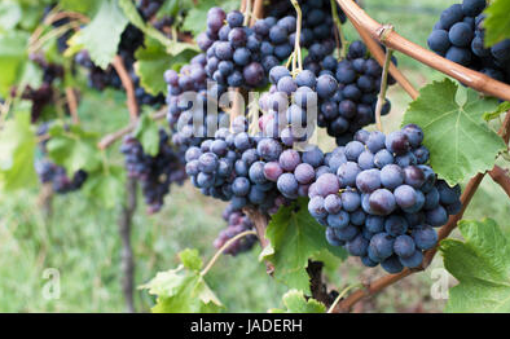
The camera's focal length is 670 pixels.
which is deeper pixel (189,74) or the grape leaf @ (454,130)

pixel (189,74)

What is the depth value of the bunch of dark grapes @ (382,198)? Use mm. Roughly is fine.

474 mm

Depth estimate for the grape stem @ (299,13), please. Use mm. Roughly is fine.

571 mm

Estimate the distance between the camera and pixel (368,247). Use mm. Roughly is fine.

509 mm

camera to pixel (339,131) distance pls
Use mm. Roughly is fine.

604 mm

